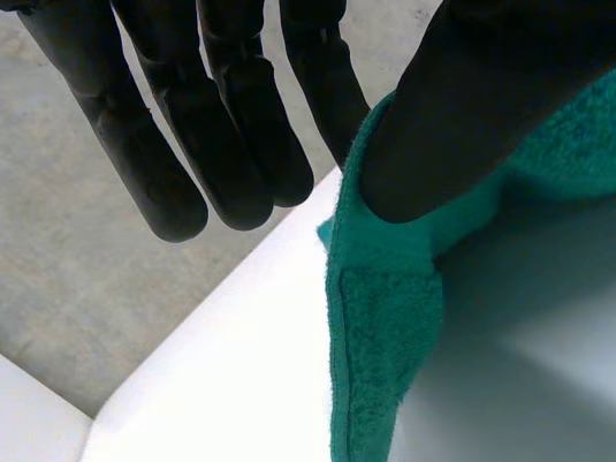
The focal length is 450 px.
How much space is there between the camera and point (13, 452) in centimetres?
48.2

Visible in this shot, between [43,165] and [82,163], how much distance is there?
4.9 centimetres

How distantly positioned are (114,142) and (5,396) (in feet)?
1.893

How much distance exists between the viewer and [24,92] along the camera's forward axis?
56.8 centimetres

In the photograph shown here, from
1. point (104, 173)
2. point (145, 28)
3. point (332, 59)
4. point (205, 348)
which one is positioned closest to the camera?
point (145, 28)

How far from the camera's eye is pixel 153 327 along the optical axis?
66.0 cm

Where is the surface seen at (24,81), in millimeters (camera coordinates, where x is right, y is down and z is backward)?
(-363, -192, -566)

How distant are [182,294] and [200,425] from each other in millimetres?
316

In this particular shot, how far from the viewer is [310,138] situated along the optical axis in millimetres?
679

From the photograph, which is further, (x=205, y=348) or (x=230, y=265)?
(x=230, y=265)

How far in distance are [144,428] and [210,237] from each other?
28.0 centimetres

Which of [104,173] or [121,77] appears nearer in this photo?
[121,77]

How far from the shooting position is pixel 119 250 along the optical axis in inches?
24.80

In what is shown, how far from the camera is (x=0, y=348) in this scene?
60.8cm

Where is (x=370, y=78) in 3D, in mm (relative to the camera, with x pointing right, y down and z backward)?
(94, -231, -690)

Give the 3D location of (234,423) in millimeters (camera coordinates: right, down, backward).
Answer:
(-55, 144, -334)

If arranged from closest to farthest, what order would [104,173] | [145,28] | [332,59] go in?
[145,28], [332,59], [104,173]

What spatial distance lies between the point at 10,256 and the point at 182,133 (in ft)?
1.950

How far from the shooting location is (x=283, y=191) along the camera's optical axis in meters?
0.140

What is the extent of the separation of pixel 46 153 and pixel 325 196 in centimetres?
37.5

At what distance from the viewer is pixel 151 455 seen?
0.399 meters

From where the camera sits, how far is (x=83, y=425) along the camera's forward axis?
61.1cm

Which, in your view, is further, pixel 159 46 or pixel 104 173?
pixel 104 173
